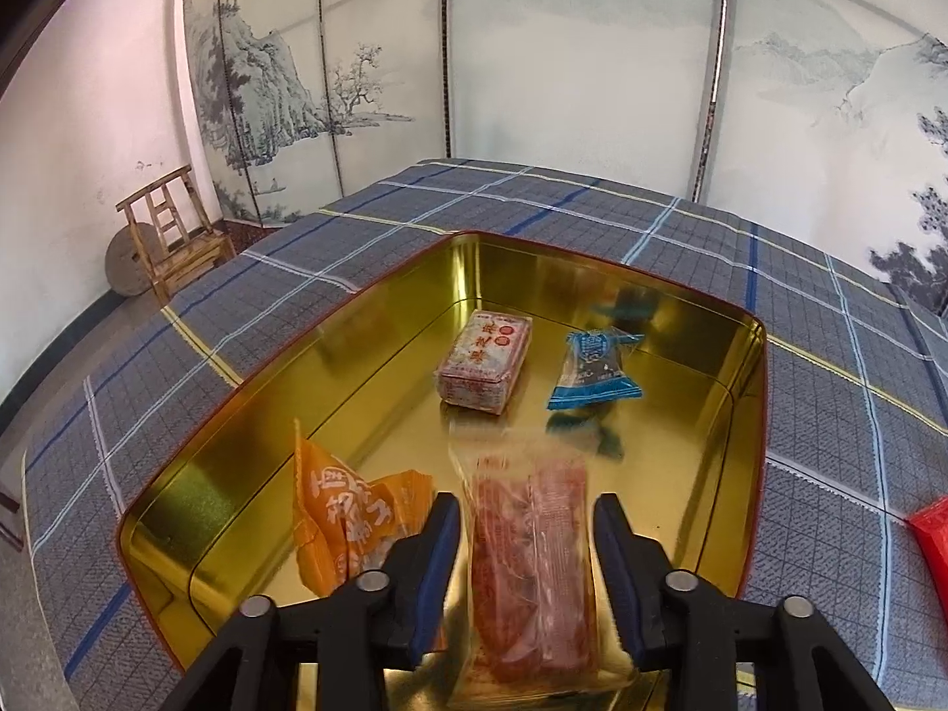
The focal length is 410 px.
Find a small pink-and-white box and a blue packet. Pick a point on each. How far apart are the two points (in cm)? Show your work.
Small pink-and-white box: pixel (486, 364), depth ~ 17.7 cm
Blue packet: pixel (591, 371), depth ~ 18.3 cm
Difference across the image ~ 4.7 cm
Depth difference = 18.3 - 17.7 = 0.6 cm
Straight-line distance = sqrt(difference across the image**2 + depth difference**2) = sqrt(4.7**2 + 0.6**2) = 4.7 cm
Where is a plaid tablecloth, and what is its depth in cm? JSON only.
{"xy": [817, 362], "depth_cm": 23.0}
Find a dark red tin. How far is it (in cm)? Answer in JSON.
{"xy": [213, 499], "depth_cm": 12.6}
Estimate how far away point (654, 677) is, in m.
0.109
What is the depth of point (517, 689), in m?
0.091
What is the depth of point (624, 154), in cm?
57.5
